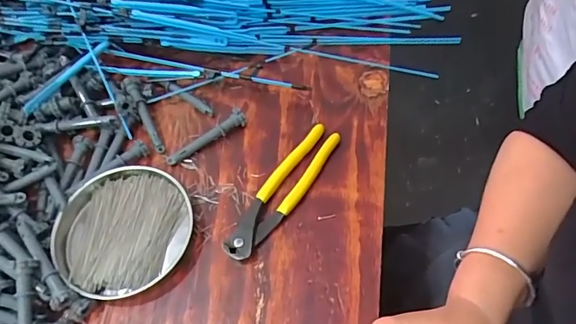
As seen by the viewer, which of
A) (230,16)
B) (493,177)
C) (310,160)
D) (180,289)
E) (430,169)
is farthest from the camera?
(430,169)

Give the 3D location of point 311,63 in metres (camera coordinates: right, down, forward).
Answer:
(0.028, -0.117, 0.552)

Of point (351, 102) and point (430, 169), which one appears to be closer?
point (351, 102)

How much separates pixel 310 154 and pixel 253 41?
0.544ft

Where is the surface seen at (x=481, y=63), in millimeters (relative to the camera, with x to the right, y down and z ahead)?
(722, -366, 1726)

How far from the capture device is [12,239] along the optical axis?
42.8 cm

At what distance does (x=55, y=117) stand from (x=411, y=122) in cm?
108.6

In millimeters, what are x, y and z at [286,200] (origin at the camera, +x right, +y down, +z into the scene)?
(-2, 38, 459)

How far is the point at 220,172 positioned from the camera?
0.488 metres

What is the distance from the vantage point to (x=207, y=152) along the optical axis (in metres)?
0.505

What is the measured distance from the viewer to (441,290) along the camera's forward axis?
541 mm

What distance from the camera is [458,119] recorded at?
139.2cm

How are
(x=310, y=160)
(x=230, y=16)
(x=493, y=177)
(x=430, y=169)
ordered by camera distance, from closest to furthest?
(x=493, y=177)
(x=310, y=160)
(x=230, y=16)
(x=430, y=169)

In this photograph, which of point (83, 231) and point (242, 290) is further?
point (83, 231)

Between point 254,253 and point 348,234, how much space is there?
9.0cm

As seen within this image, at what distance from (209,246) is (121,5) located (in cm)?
29.5

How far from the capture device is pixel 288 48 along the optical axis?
543 mm

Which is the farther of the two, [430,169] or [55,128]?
[430,169]

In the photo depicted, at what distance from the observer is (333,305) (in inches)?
16.18

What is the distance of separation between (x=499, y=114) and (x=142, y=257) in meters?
1.260

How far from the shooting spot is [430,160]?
1319 millimetres

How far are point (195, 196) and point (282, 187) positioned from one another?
91 millimetres

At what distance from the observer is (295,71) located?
55.6cm
